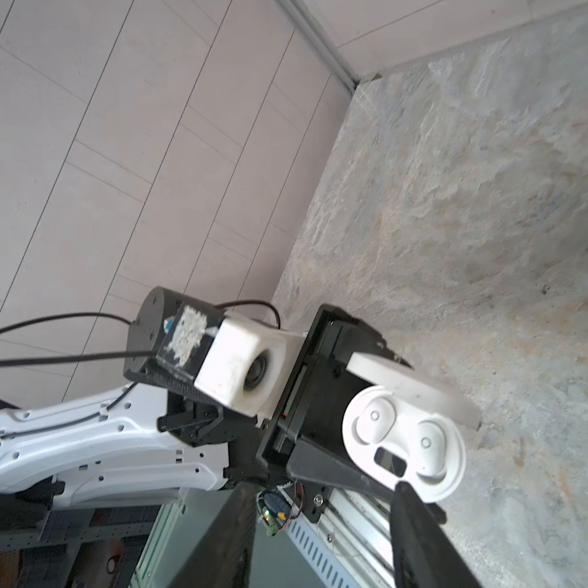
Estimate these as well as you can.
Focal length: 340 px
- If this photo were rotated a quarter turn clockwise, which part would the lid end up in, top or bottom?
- bottom
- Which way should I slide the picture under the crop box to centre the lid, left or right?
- left
